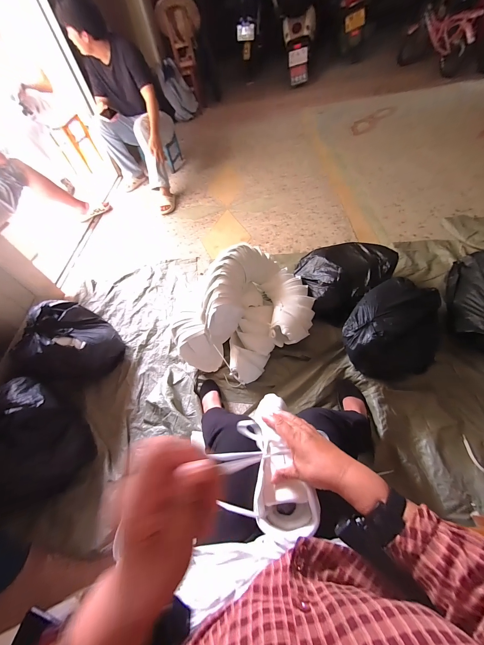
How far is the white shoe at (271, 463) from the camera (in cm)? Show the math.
Opposite edges: (260, 401), (295, 542)
Actual span across the line of sight: about 27.5 cm
Apparent span = sqrt((295 - 260)^2 + (542 - 401)^2) = 145 px
Focal length: about 250 px
Distance from the camera = focal length * actual span / apparent span = 250 * 27.5 / 145 = 47.4 cm
